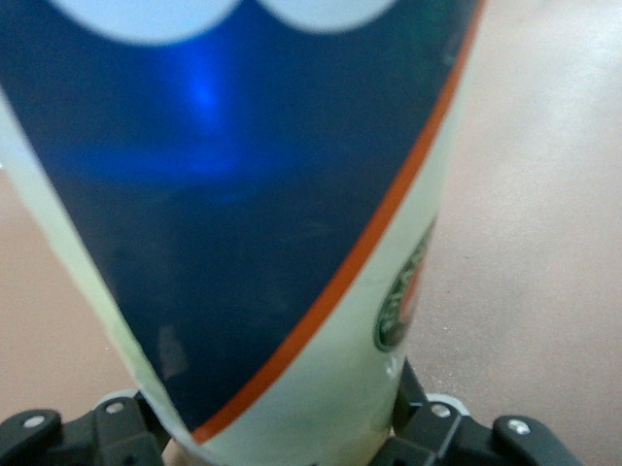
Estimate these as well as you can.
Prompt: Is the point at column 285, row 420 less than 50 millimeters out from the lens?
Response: No

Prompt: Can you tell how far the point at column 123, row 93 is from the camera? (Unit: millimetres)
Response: 66

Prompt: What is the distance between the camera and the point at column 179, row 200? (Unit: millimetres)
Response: 74

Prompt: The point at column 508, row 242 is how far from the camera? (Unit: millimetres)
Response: 240

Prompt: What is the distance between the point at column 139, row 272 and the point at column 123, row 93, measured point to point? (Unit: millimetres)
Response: 32

